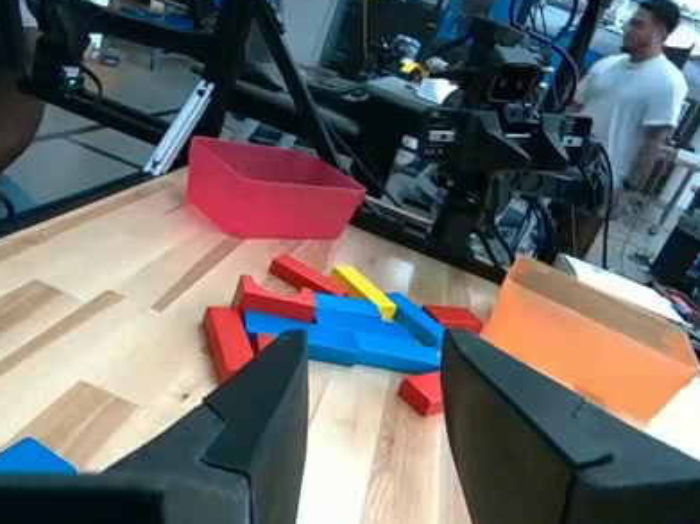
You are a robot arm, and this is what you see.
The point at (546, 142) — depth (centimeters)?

58.8 centimeters

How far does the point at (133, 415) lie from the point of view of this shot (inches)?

12.6 inches

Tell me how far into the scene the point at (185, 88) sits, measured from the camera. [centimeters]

85.1 centimeters

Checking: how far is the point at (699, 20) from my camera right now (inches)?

160.8 inches

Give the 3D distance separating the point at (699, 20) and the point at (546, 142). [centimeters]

441.6 centimeters

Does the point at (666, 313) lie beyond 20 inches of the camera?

Yes

